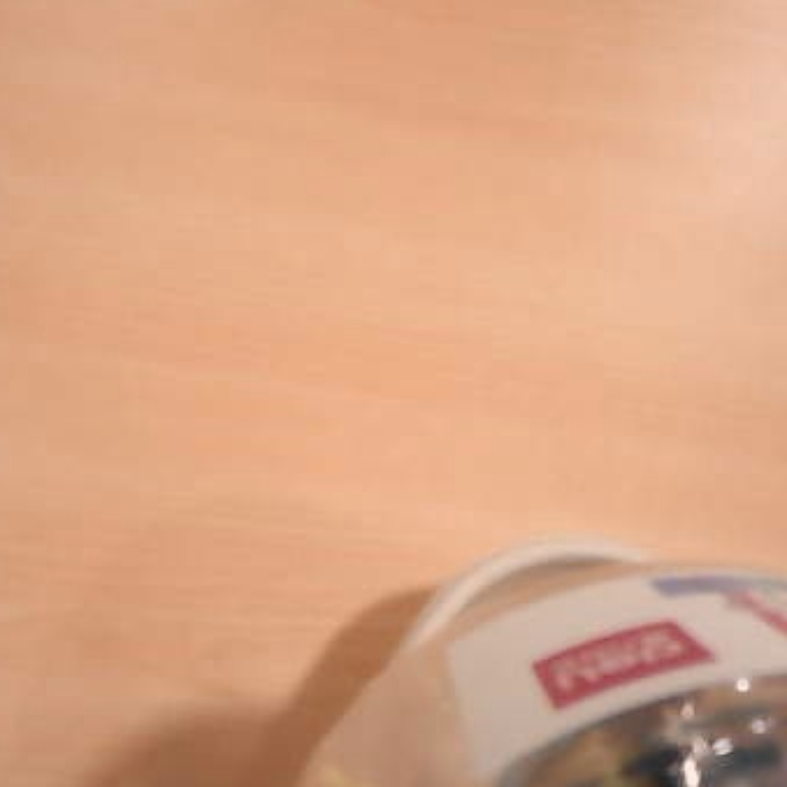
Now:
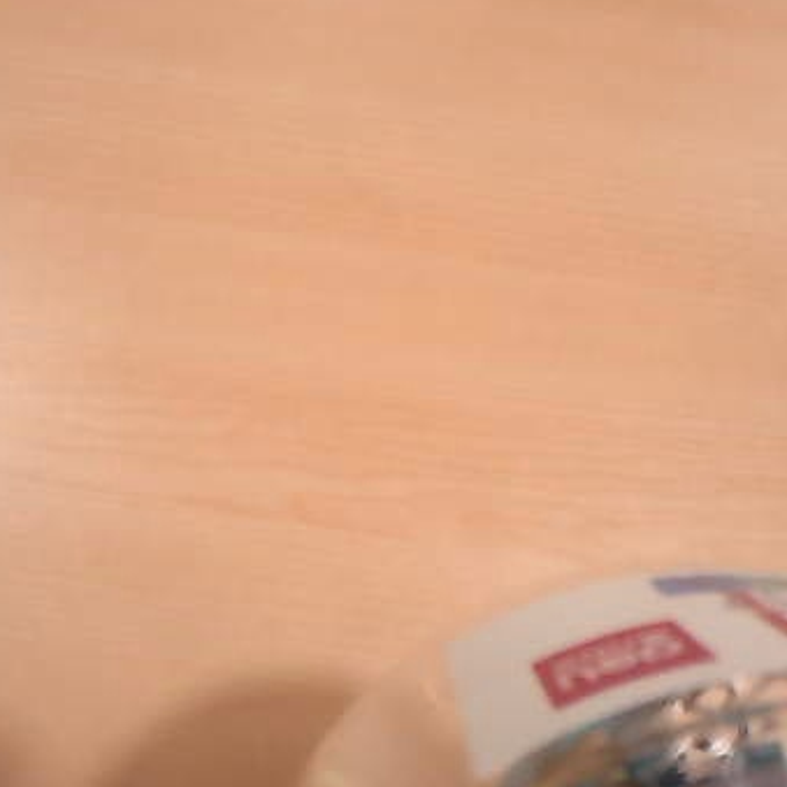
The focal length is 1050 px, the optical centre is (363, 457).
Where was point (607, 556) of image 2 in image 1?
[275, 663]
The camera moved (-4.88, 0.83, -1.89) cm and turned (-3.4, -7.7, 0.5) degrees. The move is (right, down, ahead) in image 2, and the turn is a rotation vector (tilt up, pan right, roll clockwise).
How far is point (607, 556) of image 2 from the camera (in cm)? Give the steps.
Same point in image 1: (275, 663)
Lens distortion: small
With the camera's turn undone = (275, 663) rotated by (3.4, 7.7, -0.5) degrees = (418, 599)
Disparity in x = 418 − 607 = -189 px
Pixels from centre = 418 − 363 = 55 px
Depth = (focal length × move right − pixels from centre × move ahead) ÷ disparity = (1050 × (-4.88) − 55 × (-1.89)) ÷ (-189) = (-5124 − (-103.95)) ÷ (-189) = -5020.05 ÷ (-189) = 26.6 cm
